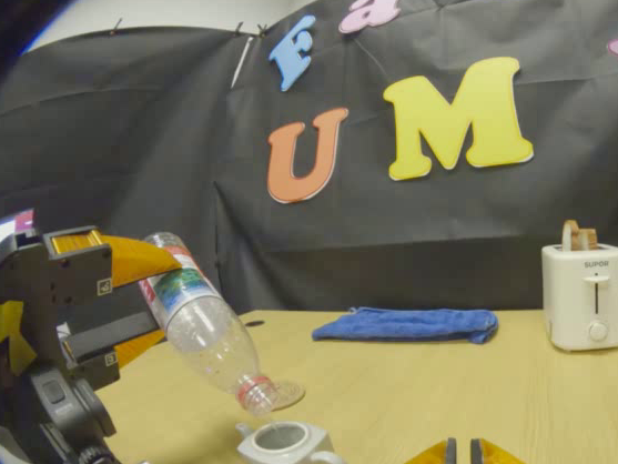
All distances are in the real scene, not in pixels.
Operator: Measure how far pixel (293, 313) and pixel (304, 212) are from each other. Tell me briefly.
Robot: The distance from pixel (293, 313) to pixel (304, 212) is 13.0 inches.
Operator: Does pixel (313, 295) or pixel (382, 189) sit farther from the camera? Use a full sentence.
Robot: Measured from the camera, the farther of pixel (313, 295) and pixel (382, 189) is pixel (313, 295).
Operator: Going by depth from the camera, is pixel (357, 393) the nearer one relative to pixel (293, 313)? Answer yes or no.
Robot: yes
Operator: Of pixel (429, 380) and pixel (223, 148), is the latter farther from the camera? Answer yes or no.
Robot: yes
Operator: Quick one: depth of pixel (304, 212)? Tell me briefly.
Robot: Pixel (304, 212) appears at a camera distance of 41.5 inches.
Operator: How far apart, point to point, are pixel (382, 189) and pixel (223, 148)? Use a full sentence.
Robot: The segment joining pixel (382, 189) and pixel (223, 148) has a length of 32.3 inches.
